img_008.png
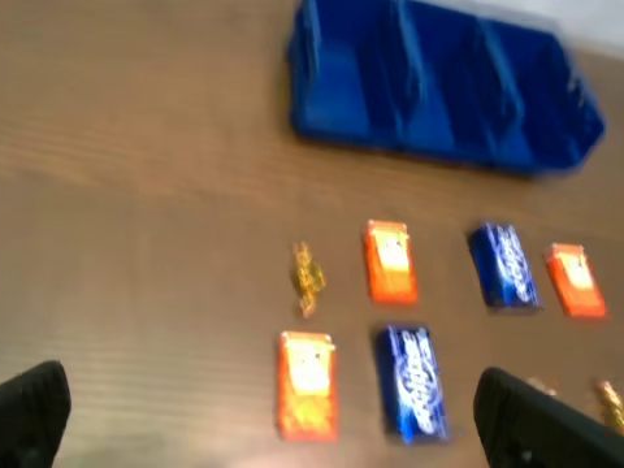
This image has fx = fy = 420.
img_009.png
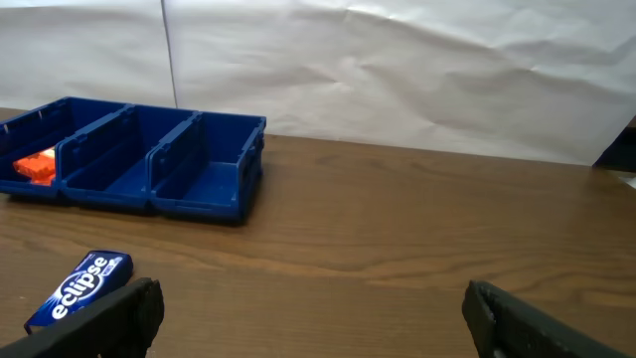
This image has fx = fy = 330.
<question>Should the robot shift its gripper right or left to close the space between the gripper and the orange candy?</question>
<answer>left</answer>
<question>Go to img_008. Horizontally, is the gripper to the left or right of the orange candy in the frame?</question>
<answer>left</answer>
